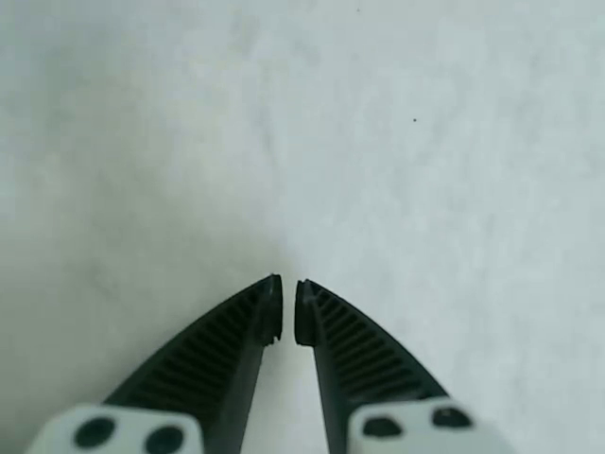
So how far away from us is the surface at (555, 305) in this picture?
approx. 156 mm
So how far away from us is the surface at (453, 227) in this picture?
approx. 157 mm
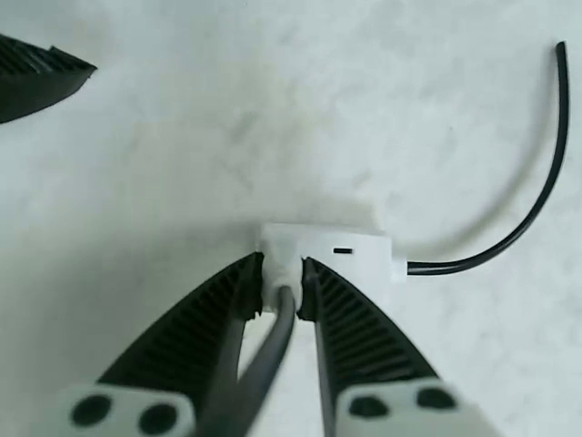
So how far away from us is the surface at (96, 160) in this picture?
approx. 162 mm
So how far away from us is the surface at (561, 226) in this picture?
approx. 169 mm
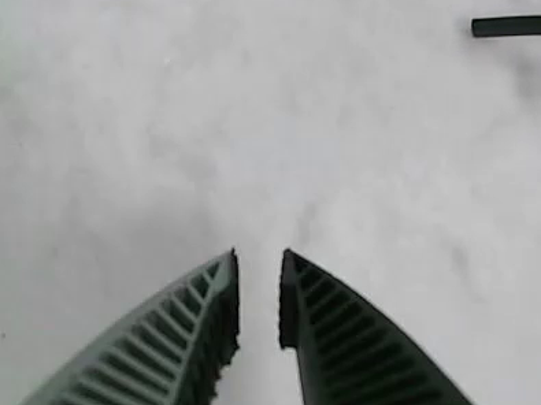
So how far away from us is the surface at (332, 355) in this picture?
approx. 99 mm
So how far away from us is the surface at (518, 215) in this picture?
approx. 135 mm
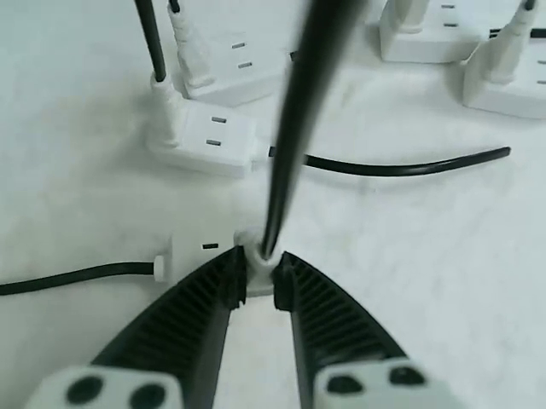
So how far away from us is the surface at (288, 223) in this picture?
approx. 188 mm
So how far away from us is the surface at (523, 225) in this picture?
approx. 187 mm
